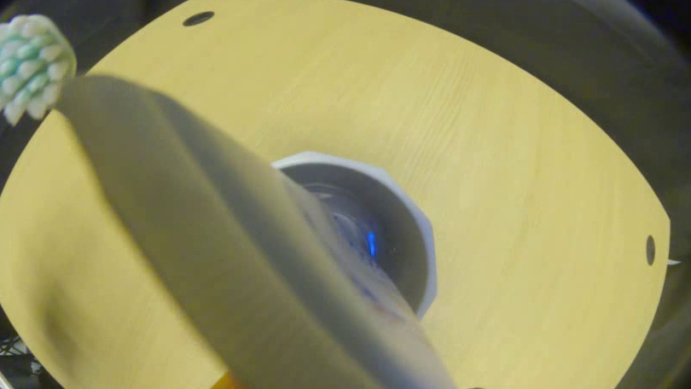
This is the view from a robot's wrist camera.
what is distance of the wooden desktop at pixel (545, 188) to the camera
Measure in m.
Approximately 0.224 m.

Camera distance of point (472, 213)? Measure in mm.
211 mm, roughly.

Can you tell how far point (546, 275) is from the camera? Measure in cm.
It's about 19.3 cm away.

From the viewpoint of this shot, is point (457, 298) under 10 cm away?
nope

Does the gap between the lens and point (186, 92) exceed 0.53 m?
nope

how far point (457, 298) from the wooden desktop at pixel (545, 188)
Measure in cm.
About 15.6 cm, straight-line.

